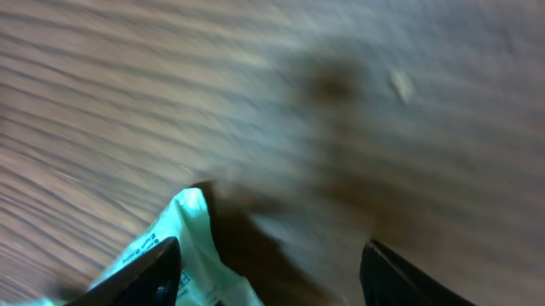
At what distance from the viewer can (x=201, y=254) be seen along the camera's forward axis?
0.111m

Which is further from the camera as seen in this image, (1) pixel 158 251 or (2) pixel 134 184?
(2) pixel 134 184

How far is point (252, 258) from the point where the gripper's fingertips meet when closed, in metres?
0.027

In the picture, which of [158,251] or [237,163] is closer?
[158,251]

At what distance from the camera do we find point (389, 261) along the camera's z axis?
7.4cm

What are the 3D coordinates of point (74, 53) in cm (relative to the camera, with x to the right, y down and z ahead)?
(-8.3, -4.2, 11.7)

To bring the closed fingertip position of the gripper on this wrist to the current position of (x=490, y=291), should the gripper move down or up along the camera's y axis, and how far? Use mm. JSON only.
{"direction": "down", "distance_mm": 18}

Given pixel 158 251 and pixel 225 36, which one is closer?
pixel 158 251

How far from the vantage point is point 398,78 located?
0.096 m

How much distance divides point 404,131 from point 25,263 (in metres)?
0.194

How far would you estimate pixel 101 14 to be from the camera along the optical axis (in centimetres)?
11.1

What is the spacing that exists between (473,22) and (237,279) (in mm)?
129

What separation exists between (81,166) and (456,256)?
16.2cm

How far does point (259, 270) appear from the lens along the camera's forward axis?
11.9 cm

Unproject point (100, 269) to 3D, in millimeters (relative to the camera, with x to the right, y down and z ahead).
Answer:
(-84, 58, 135)

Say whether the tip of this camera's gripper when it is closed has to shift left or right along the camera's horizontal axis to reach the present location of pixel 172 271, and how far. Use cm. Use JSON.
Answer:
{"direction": "left", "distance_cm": 3.1}

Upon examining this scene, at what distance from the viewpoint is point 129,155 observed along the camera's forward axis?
0.395 ft

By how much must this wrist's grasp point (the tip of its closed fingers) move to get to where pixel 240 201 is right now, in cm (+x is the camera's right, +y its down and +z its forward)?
(-1.2, -1.4, 2.0)

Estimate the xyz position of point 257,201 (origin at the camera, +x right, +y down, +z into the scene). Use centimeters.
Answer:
(-0.5, 2.0, 11.3)

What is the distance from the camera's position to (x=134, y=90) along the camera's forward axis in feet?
0.376

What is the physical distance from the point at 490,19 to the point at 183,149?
0.388ft

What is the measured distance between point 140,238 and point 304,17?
0.375 feet

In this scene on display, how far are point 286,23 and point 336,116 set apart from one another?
0.125 feet

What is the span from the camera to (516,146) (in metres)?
0.093

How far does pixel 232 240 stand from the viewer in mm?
118
